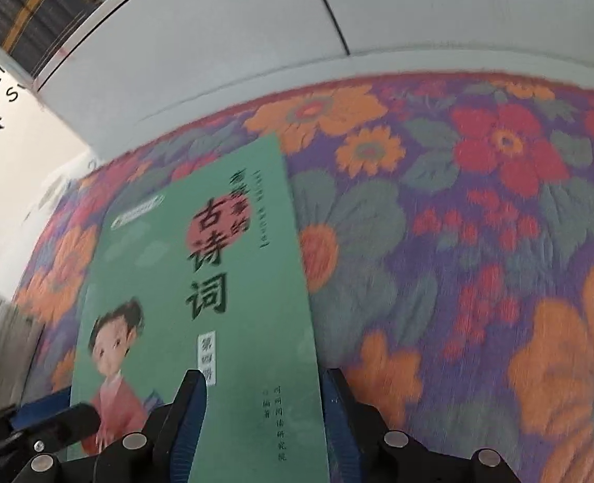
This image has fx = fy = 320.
How far away does the spot at pixel (x=23, y=276) sit from the point where this was shot?
0.314m.

Tell me the distance between the camera and the spot at pixel (x=279, y=220).
0.173m.

I want to know how far the spot at pixel (x=183, y=215) is from the camera.
0.212m.

Work out how far the spot at pixel (x=61, y=95) is from the camera's viewpoint.
0.387m.

For this image, determine the depth of the spot at pixel (x=150, y=260).
0.199m.

How far away from the viewer does the spot at pixel (x=249, y=28) sit?
0.288m.

